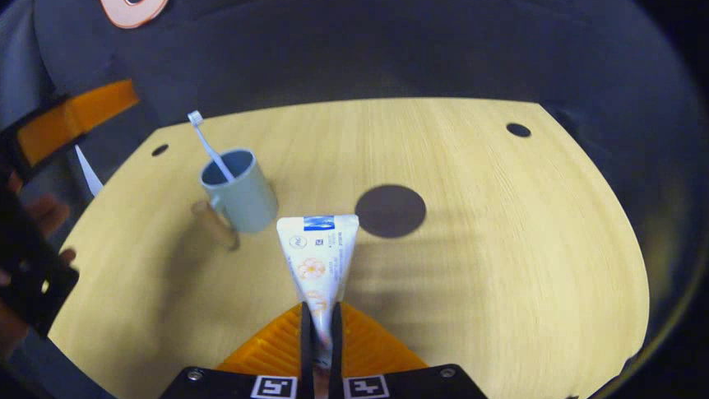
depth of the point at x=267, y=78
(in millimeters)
I'd estimate 491 millimeters.

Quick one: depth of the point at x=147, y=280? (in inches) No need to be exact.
10 inches or so.

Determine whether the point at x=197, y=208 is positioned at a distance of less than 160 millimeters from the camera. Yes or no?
No

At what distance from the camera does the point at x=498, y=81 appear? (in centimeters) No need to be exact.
Somewhere near 46 centimeters.

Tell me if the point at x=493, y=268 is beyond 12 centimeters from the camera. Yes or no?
Yes

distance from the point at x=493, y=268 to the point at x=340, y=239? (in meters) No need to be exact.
That's roughly 0.21 meters.

